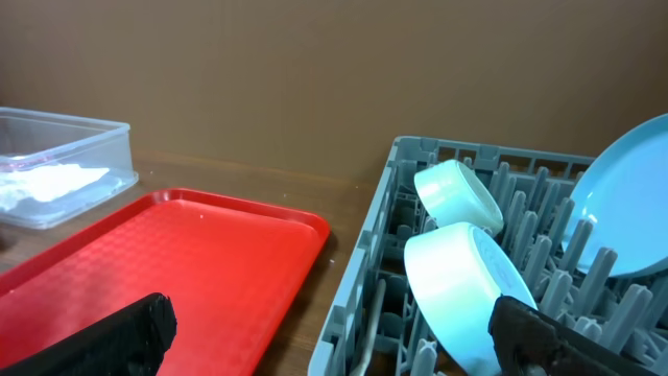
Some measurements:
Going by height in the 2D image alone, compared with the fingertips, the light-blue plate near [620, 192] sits higher.
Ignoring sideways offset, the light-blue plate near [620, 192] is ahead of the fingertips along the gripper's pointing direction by 283 millimetres.
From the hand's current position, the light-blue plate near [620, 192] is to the right.
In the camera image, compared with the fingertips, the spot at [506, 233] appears higher.
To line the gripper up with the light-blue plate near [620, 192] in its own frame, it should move 335 millimetres right and 97 millimetres down.
